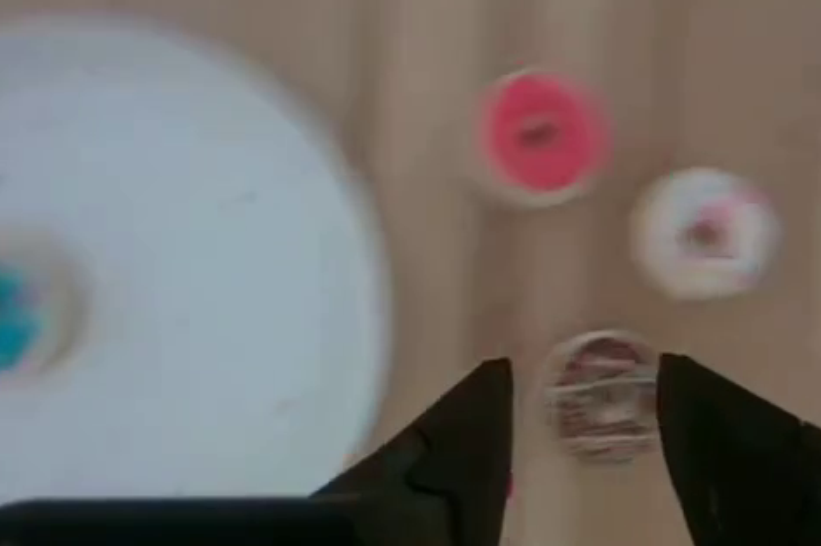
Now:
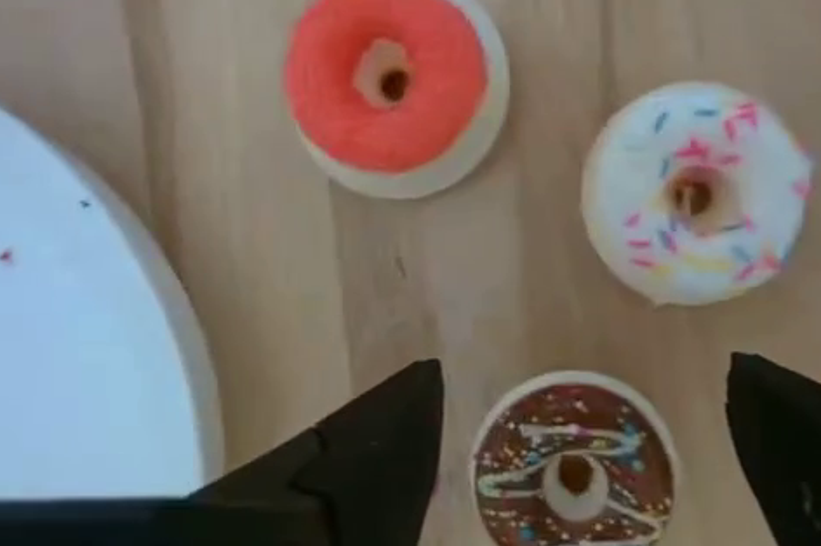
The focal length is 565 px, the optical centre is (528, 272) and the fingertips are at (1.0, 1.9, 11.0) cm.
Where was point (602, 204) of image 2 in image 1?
[652, 232]
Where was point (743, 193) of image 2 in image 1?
[734, 238]
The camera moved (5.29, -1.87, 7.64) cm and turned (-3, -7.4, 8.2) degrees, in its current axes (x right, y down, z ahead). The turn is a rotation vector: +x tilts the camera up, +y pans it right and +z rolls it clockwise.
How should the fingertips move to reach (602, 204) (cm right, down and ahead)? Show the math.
Match in image 1: (652, 232)
Lens distortion: small
Corrected for the turn = (652, 232) rotated by (3, 7.4, -8.2) degrees = (722, 177)
Disparity in x = 722 - 602 = 120 px
Pixels from centre = 722 - 528 = 194 px
Depth = (focal length × move right - pixels from centre × move ahead) / disparity = (565 × 5.29 - 194 × 7.64) / 120 = (2988.85 - 1482.16) / 120 = 1506.69 / 120 = 12.6 cm
Right of the camera = (x - centre x) × depth / focal length = (602 - 528) × 12.6 / 565 = 1.7 cm
Down from the camera = (y - centre y) × depth / focal length = (204 - 272) × 12.6 / 565 = -1.5 cm
From the fingertips = (right, down, depth) - fingertips = (1.7, -1.5, 12.6) - (1.0, 1.9, 11.0) = (0.7, -3.4, 1.6) cm
Would closing now pinch that exact spot? no
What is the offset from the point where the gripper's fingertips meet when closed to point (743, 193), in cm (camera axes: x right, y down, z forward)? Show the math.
Match in image 1: (734, 238)
Lens distortion: small
Corrected for the turn = (734, 238) rotated by (3, 7.4, -8.2) degrees = (813, 169)
Disparity in x = 813 - 743 = 70 px
Pixels from centre = 813 - 528 = 285 px
Depth = (focal length × move right - pixels from centre × move ahead) / disparity = (565 × 5.29 - 285 × 7.64) / 70 = (2988.85 - 2177.4) / 70 = 811.45 / 70 = 11.6 cm
Right of the camera = (x - centre x) × depth / focal length = (743 - 528) × 11.6 / 565 = 4.4 cm
Down from the camera = (y - centre y) × depth / focal length = (193 - 272) × 11.6 / 565 = -1.6 cm
From the fingertips = (right, down, depth) - fingertips = (4.4, -1.6, 11.6) - (1.0, 1.9, 11.0) = (3.4, -3.5, 0.6) cm
Would closing now pinch that exact spot? no
